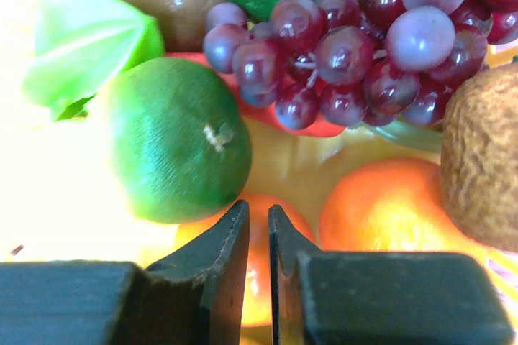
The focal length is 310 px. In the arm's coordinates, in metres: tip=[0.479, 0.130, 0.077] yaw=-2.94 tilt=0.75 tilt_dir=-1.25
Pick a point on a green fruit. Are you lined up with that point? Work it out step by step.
Green fruit: pixel (166, 111)
Going straight down, the gripper lands at: (268, 192)
Offset right in the image ≈ -0.028 m
Offset up in the image ≈ 0.044 m
Image right, in the arm's axes = (cos(yaw), sin(yaw)) = (cos(-2.94), sin(-2.94)) = (-0.980, -0.200)
Image up, in the arm's axes = (-sin(yaw), cos(yaw)) = (0.200, -0.980)
Move = offset right × image right + offset up × image up = -0.028 × (-0.980, -0.200) + 0.044 × (0.200, -0.980) = (0.036, -0.038) m
Goal = tip + move = (0.479, 0.130) + (0.036, -0.038) = (0.515, 0.092) m
Distance to move = √(0.036² + (-0.038)²) = 0.052 m
Lined up (within 0.02 m)? 0.052 ≥ 0.02, so no
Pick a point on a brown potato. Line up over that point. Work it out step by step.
Brown potato: pixel (509, 154)
Going straight down, the gripper lands at: (268, 192)
Offset right in the image ≈ 0.084 m
Offset up in the image ≈ 0.030 m
Image right, in the arm's axes = (cos(yaw), sin(yaw)) = (cos(-2.94), sin(-2.94)) = (-0.980, -0.200)
Image up, in the arm's axes = (-sin(yaw), cos(yaw)) = (0.200, -0.980)
Move = offset right × image right + offset up × image up = 0.084 × (-0.980, -0.200) + 0.030 × (0.200, -0.980) = (-0.076, -0.046) m
Goal = tip + move = (0.479, 0.130) + (-0.076, -0.046) = (0.403, 0.084) m
Distance to move = √((-0.076)² + (-0.046)²) = 0.089 m
Lined up before moving (within 0.02 m)? 0.089 ≥ 0.02, so no
